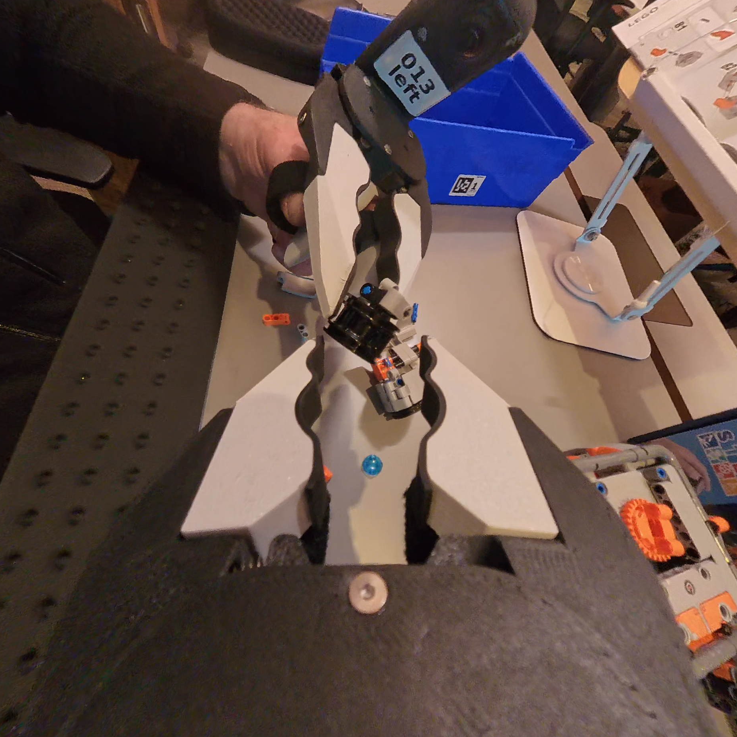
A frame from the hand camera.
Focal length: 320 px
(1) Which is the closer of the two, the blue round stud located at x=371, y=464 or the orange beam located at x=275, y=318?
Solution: the blue round stud
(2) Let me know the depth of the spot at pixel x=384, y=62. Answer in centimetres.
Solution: roughly 18.6 cm
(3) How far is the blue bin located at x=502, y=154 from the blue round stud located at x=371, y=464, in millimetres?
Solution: roughly 384 mm
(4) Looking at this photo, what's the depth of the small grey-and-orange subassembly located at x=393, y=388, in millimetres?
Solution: roughly 247 mm
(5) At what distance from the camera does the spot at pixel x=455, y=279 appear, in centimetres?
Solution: roughly 37.8 cm
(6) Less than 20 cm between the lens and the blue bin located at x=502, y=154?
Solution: no
